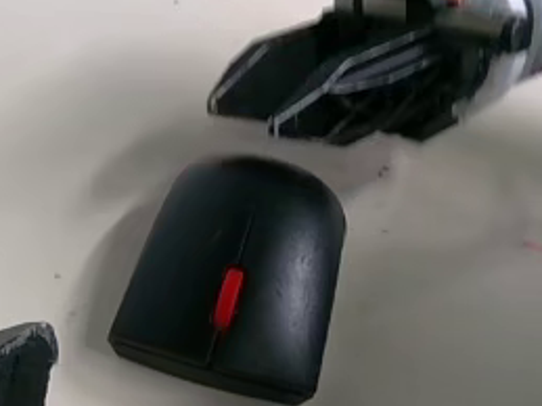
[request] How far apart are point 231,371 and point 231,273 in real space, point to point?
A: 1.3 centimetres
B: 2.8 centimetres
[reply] B
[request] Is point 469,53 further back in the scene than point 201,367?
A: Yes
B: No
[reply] A
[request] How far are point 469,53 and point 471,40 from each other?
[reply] 0.4 centimetres.
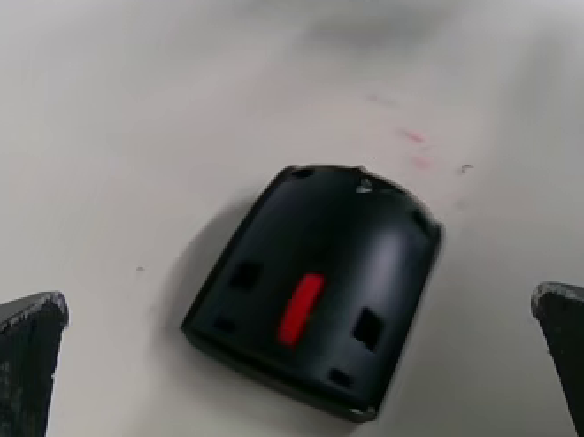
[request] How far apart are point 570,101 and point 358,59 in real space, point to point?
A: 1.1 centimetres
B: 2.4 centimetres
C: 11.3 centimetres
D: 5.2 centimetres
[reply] C
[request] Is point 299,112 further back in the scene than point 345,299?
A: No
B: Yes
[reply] B
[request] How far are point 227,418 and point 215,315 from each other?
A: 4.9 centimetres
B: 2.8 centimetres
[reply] B
